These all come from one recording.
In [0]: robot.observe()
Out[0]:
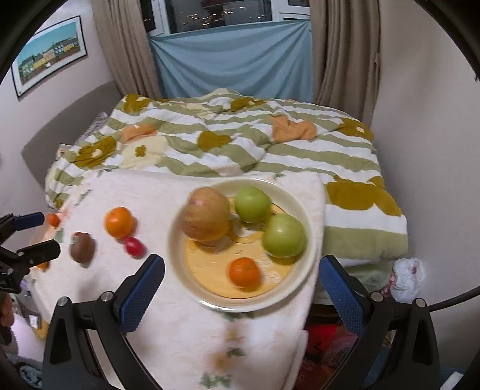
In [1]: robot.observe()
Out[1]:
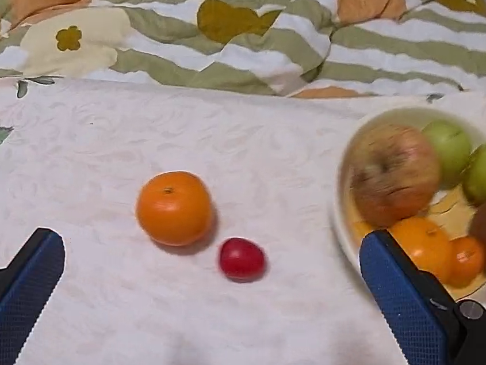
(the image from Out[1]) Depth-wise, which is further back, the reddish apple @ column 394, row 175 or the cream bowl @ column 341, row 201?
The cream bowl
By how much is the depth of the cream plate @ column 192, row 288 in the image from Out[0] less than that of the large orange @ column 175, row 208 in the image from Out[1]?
4.7 centimeters
